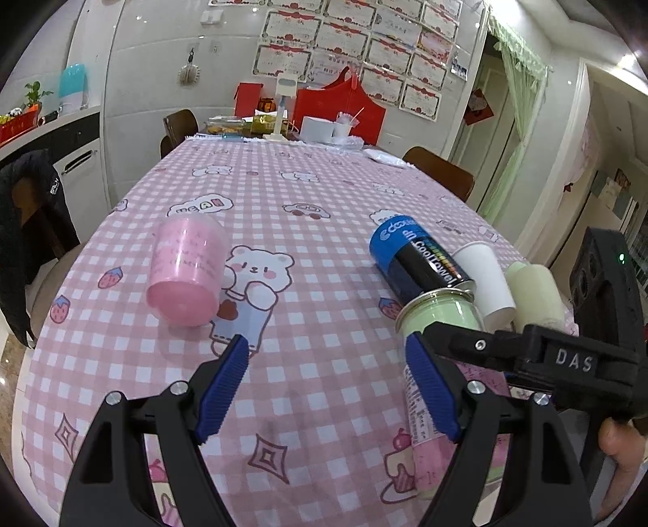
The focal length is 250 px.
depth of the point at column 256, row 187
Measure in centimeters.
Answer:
38.6 cm
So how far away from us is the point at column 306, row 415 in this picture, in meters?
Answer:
0.139 m
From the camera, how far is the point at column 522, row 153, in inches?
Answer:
57.7 in
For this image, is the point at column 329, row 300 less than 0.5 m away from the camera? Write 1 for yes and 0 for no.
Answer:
1
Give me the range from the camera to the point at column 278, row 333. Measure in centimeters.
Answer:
18.4 cm
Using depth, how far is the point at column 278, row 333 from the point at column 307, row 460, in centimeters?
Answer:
9.6 cm
